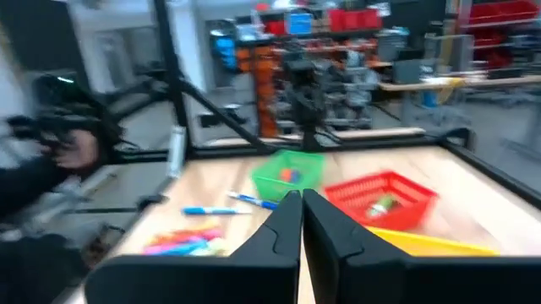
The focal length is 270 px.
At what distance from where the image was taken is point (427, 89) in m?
2.064

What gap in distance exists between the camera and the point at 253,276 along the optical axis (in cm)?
3.3

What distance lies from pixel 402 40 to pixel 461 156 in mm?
3347

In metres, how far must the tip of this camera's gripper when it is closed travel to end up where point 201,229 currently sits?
0.415

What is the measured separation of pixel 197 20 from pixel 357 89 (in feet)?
10.914

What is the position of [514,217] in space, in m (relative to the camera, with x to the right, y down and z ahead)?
(0.400, 0.107, 0.447)

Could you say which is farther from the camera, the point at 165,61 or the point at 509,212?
the point at 165,61

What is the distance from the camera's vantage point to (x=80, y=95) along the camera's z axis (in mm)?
726

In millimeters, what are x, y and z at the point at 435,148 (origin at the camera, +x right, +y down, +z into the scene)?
(444, -13, 737)

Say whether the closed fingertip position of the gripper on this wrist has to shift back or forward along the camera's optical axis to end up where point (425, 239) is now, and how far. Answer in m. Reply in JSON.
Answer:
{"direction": "forward", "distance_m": 0.229}

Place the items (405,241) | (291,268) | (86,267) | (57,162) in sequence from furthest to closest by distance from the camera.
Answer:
(57,162) > (86,267) > (405,241) > (291,268)

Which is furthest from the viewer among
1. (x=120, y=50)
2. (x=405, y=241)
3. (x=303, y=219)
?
(x=120, y=50)

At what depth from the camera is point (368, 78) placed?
7.001 ft

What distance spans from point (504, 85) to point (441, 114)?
4.913 ft

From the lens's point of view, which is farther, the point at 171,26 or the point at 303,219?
the point at 171,26

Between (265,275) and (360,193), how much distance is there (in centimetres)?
50.1

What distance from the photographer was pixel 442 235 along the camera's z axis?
424 mm

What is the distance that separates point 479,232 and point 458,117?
3.661m

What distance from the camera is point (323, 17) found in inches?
80.71

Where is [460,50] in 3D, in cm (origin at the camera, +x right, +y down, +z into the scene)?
(183.1, -100.4, 263.2)

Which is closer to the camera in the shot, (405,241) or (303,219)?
(303,219)

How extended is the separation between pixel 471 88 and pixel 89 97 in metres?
2.403

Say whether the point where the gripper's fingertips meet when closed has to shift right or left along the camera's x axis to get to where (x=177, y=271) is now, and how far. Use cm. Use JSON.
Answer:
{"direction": "left", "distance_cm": 2.2}

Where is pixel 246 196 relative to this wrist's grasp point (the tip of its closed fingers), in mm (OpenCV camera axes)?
(-66, 73, 466)

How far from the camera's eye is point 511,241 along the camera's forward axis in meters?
0.398

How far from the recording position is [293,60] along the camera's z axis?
0.627m

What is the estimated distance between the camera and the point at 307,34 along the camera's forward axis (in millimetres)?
2070
